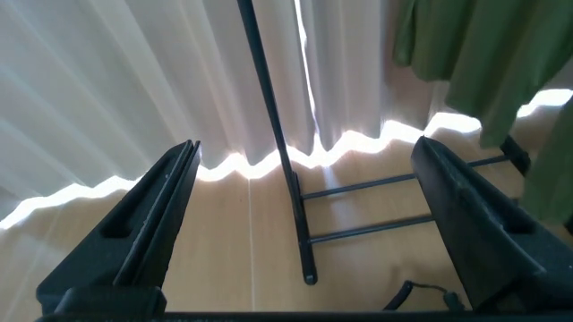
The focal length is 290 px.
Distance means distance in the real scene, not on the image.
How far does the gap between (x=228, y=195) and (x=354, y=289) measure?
0.473 metres

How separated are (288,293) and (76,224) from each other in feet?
2.656

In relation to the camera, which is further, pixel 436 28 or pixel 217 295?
pixel 217 295

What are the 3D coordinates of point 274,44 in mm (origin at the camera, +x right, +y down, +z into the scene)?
(-28, -272, 665)

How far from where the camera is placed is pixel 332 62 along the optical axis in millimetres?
721

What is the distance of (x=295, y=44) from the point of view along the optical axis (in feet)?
2.166

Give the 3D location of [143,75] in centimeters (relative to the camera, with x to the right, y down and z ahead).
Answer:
(-35.3, -21.3, 70.6)

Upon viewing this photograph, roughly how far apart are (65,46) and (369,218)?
33.79 inches

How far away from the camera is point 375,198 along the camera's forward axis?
0.859 meters

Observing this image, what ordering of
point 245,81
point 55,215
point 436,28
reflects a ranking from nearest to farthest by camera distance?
point 436,28, point 245,81, point 55,215

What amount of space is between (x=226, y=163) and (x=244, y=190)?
0.398ft

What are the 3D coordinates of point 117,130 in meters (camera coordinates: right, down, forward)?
(-0.483, -0.090, 0.815)

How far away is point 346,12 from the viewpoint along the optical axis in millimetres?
638

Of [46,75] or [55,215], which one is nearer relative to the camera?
[46,75]

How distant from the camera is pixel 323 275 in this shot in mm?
746

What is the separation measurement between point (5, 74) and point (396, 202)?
3.443ft

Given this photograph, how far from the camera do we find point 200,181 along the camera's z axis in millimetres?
1001

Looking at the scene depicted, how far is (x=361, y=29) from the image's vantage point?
66.8 cm

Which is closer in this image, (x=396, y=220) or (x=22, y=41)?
(x=22, y=41)

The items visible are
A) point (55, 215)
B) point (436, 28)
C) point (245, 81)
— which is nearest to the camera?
point (436, 28)

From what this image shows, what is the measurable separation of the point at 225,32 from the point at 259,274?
1.992ft

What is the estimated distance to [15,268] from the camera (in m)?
0.945

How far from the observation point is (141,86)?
730mm
